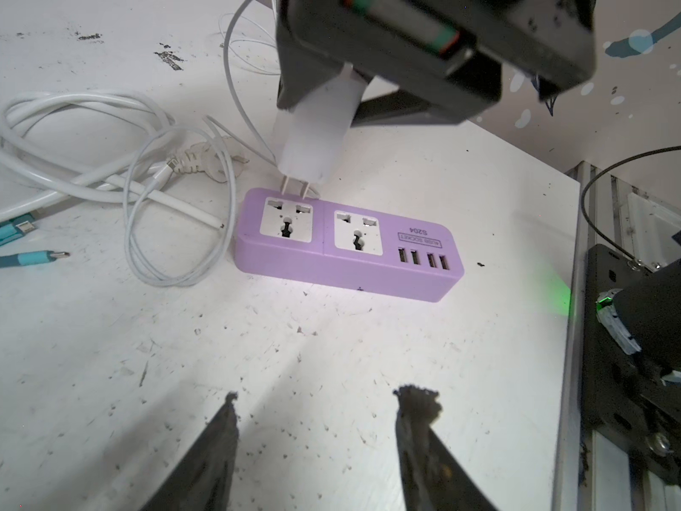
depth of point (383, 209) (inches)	10.8
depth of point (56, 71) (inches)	10.1
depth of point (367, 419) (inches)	6.5
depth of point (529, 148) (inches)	19.8
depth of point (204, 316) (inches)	6.6
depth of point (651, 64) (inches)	15.4
